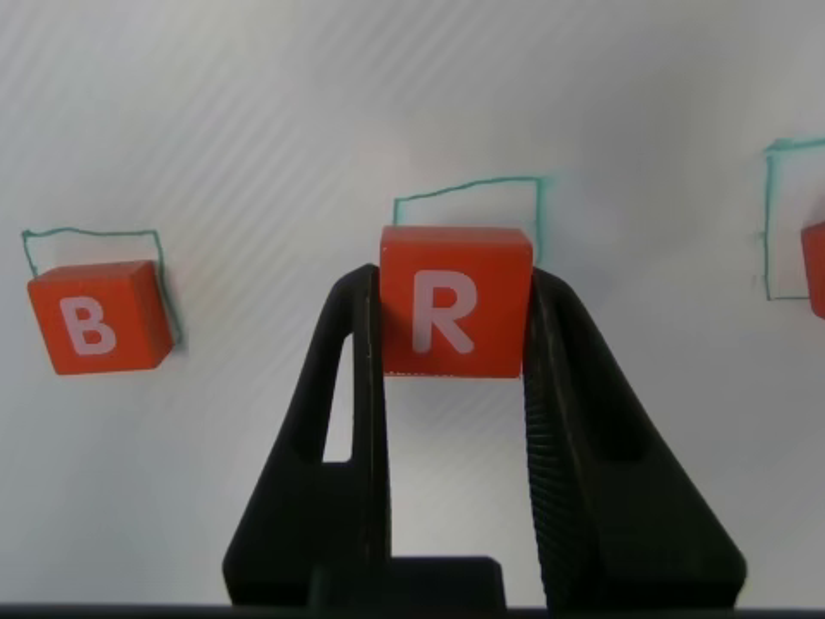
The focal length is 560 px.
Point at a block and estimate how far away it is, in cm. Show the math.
Position in the image: (452, 269)
Edges: (382, 302), (526, 302)
Size in the image = 526 - 382 = 144 px
Real size ≈ 2.9 cm
Depth = focal length * real size / size in the image = 560 * 2.9 / 144 = 11.3 cm
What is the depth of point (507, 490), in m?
0.20
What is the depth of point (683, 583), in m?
0.06
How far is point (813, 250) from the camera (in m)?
0.16
